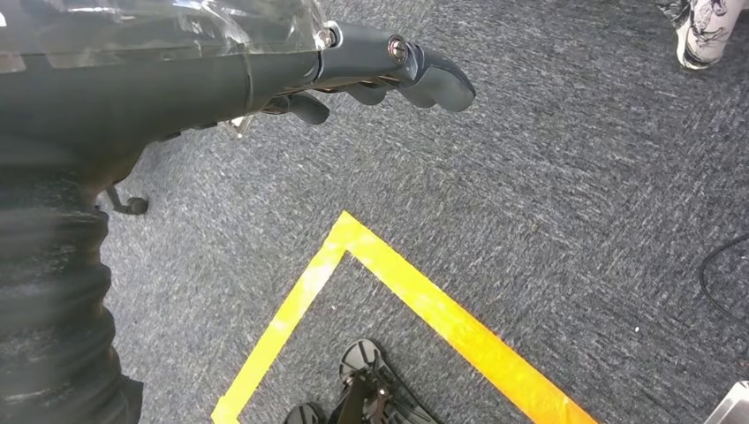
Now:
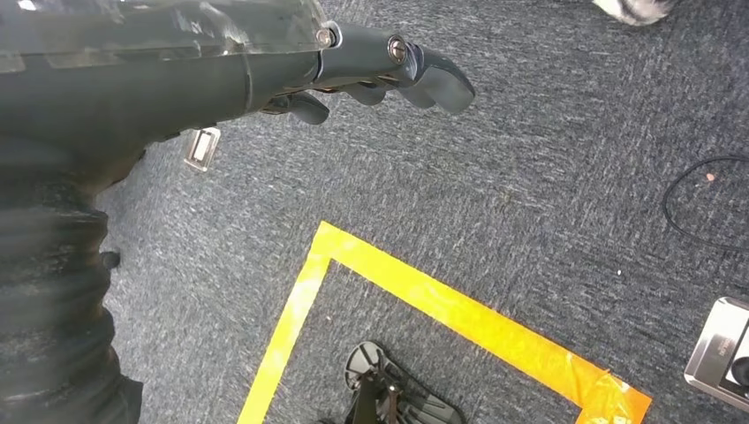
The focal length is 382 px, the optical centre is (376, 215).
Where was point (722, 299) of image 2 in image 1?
[744, 383]
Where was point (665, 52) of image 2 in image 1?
[740, 106]
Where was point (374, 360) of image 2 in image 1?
[369, 359]
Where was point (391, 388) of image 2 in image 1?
[381, 391]
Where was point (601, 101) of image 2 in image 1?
[657, 146]
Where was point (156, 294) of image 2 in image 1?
[176, 248]
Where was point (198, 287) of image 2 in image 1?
[215, 249]
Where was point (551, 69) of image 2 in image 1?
[609, 101]
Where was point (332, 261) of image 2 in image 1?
[347, 253]
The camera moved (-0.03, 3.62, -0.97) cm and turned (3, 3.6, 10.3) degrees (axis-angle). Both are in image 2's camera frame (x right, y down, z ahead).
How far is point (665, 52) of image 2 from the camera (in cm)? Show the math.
In image 1: (740, 106)
Lens distortion: small
Without the rotation = (740, 106) rotated by (-3, -3.6, -10.3) degrees = (670, 76)
Shift in y = 76 - 52 = 24 px
Pixels from centre = 76 - 215 = -139 px
Depth = (focal length × move down - pixels from centre × move ahead) / shift = (382 × 3.62 - (-139) × (-0.97)) / 24 = (1382.84 - 134.83) / 24 = 1248.01 / 24 = 52.0 cm
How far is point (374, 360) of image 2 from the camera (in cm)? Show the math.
In image 1: (369, 359)
Lens distortion: small
Without the rotation = (369, 359) rotated by (-3, -3.6, -10.3) degrees = (373, 383)
Shift in y = 383 - 360 = 23 px
Pixels from centre = 383 - 215 = 168 px
Depth = (focal length × move down - pixels from centre × move ahead) / shift = (382 × 3.62 - 168 × (-0.97)) / 23 = (1382.84 - (-162.96)) / 23 = 1545.8 / 23 = 67.2 cm
